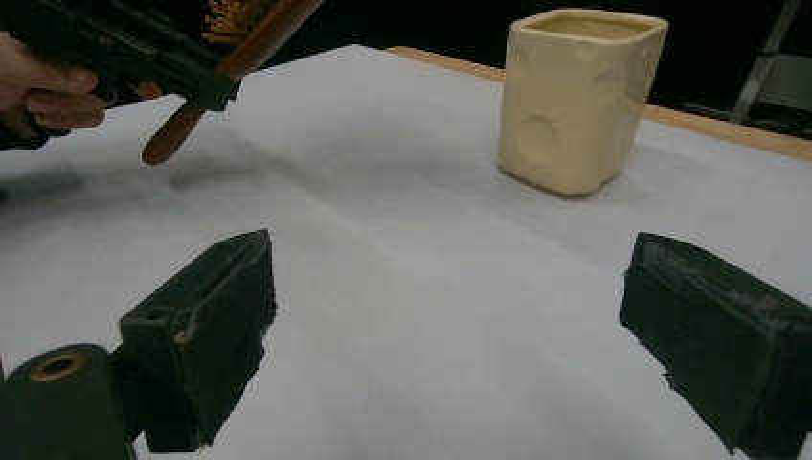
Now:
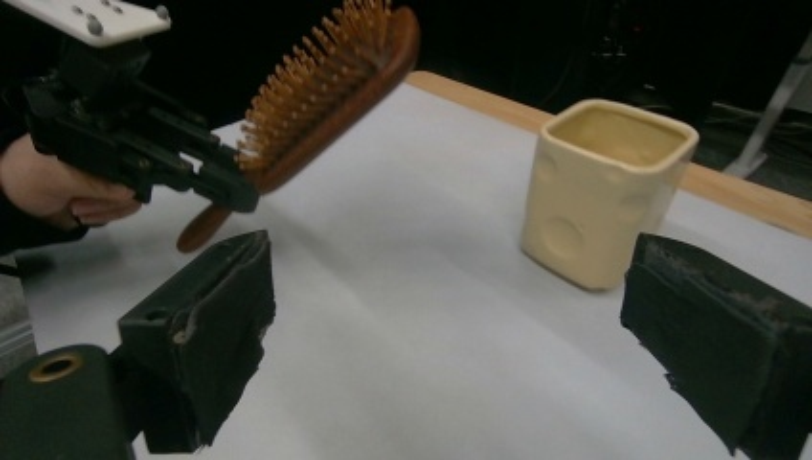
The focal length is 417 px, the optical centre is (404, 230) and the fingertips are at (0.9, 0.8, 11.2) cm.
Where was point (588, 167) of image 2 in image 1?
[559, 48]
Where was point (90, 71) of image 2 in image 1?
out of view
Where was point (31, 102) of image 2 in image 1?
out of view
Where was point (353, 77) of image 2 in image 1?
out of view
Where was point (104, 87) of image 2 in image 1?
out of view
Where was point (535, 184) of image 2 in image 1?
[508, 89]
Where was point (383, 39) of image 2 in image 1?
out of view
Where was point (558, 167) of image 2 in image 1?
[529, 58]
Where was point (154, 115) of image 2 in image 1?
[116, 6]
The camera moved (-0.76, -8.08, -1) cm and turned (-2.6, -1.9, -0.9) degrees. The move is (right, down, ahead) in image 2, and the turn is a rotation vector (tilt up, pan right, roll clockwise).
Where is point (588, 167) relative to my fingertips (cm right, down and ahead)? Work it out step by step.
Match in image 1: (559, 48)
Lens distortion: small
Without the rotation = (559, 48) rotated by (2.6, 1.9, 0.9) degrees = (582, 25)
Parallax in y = 25 - 167 = -142 px
Pixels from centre = 25 - 230 = -205 px
Depth = (focal length * move down - pixels from centre * move ahead) / parallax = (417 * (-8.08) - (-205) * (-1)) / (-142) = (-3369.36 - 205) / (-142) = -3574.36 / (-142) = 25.2 cm
Right of the camera = (x - centre x) * depth / focal length = (588 - 404) * 25.2 / 417 = 11.1 cm
Down from the camera = (y - centre y) * depth / focal length = (167 - 230) * 25.2 / 417 = -3.8 cm
From the fingertips = (right, down, depth) - fingertips = (11.1, -3.8, 25.2) - (0.9, 0.8, 11.2) = (10.2, -4.6, 14.0) cm
Between the fingers? no
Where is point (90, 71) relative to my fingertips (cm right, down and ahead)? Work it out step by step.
Match in image 1: out of view, so can't triangulate
Depth ~ 22.6 cm
Right of the camera ~ -17.2 cm
Down from the camera ~ -8.7 cm
From the fingertips = (right, down, depth) - fingertips = (-17.2, -8.7, 22.6) - (0.9, 0.8, 11.2) = (-18.1, -9.5, 11.4) cm
Between the fingers? no
